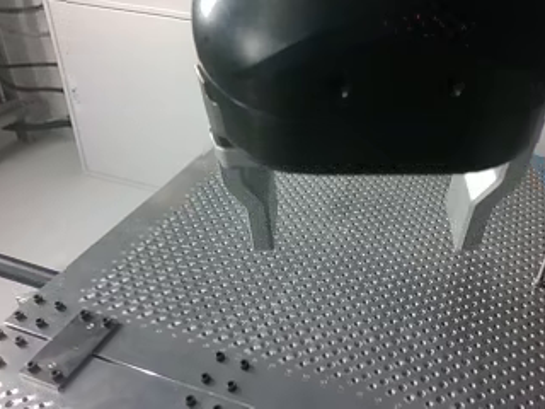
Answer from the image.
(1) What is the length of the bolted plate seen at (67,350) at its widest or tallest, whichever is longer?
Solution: 3.9 inches
